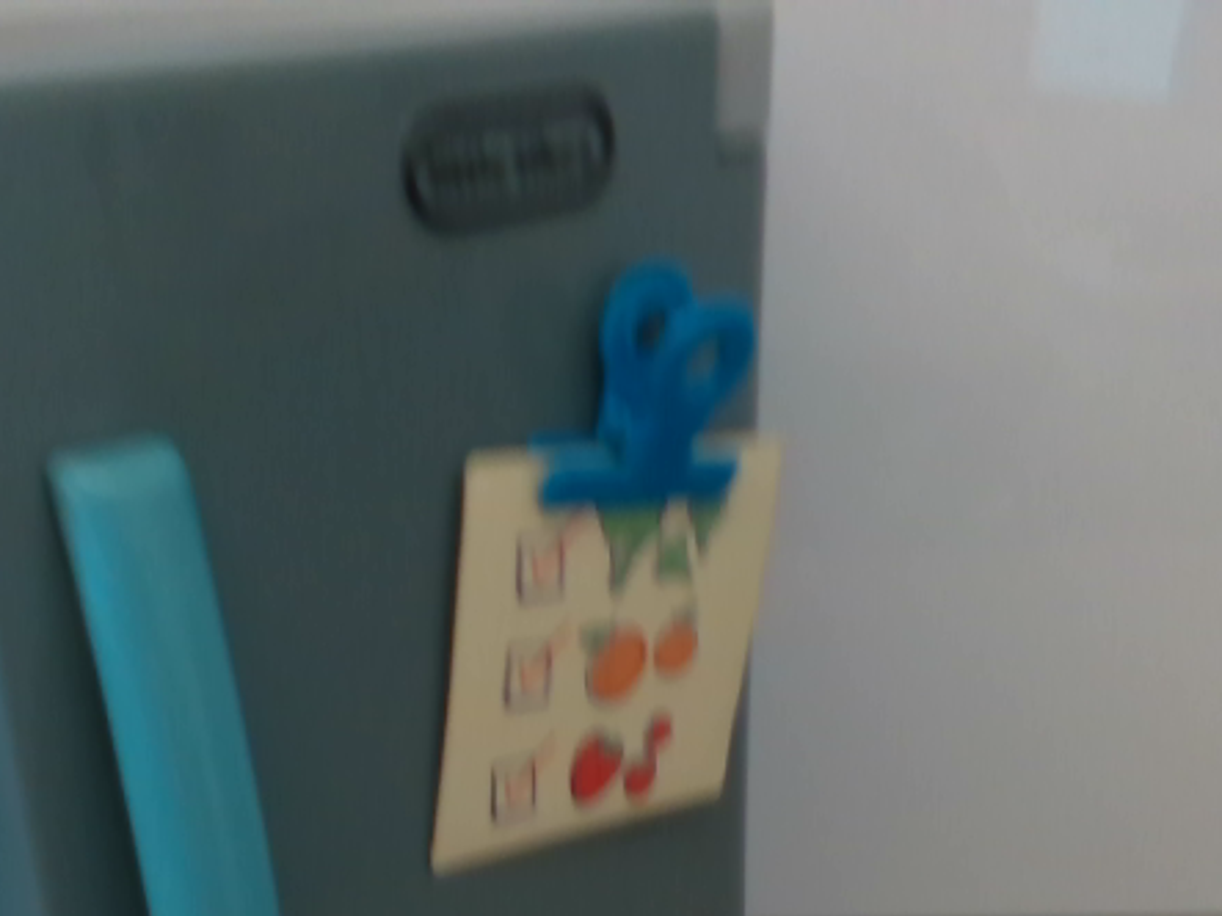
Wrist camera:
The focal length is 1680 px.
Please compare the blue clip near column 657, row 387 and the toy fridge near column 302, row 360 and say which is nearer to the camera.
the toy fridge
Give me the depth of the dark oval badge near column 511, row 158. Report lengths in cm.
about 27.5 cm
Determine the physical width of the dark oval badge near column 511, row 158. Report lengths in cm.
about 2.1 cm
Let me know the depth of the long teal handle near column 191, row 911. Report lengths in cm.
about 24.6 cm
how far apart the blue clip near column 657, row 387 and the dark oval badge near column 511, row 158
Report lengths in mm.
about 48 mm
